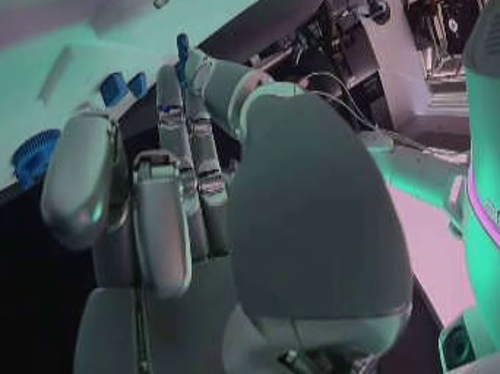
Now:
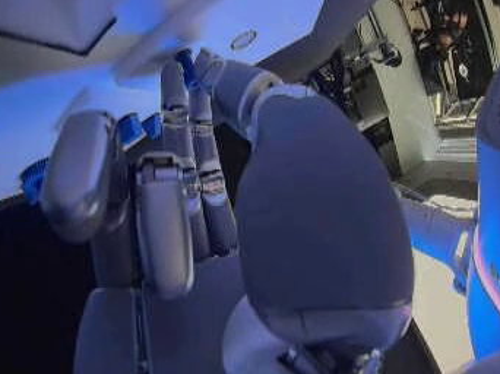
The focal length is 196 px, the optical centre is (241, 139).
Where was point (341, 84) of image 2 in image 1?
[329, 38]
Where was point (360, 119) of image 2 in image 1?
[350, 74]
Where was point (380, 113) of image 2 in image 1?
[370, 68]
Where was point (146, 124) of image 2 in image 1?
[133, 85]
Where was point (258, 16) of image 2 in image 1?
out of view
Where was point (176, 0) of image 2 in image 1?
out of view
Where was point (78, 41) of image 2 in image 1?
out of view
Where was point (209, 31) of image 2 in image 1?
out of view
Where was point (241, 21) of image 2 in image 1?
out of view
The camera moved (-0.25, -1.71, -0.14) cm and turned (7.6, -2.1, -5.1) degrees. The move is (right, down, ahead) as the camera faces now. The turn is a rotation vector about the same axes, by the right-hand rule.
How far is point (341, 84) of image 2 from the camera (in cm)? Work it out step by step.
Match in image 1: (329, 38)
Lens distortion: too large to triangulate
Estimated depth ≈ 59.0 cm
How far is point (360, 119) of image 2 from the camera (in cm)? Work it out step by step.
Match in image 1: (350, 74)
Lens distortion: too large to triangulate
Estimated depth ≈ 136.7 cm
